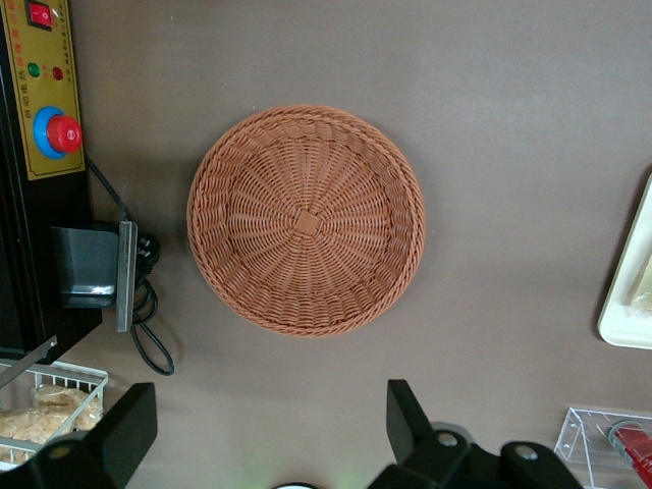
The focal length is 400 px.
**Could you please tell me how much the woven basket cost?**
I can't tell from the photo.

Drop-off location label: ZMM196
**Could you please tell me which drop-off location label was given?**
The drop-off location label is ZMM196.

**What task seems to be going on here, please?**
Possibly gathering items into a basket.

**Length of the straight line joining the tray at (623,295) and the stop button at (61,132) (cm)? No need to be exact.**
74cm.

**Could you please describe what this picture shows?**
A round woven basket sits empty on a grey surface, with a black machine with a yellow control panel, a white wire basket of bagged items, a white tray, a clear container holding a red can, and black gripper parts around the edges.

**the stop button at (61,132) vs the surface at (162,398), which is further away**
The surface at (162,398).

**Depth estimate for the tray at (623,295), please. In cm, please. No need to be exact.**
54cm.

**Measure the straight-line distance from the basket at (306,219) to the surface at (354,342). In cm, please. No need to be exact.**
21cm.

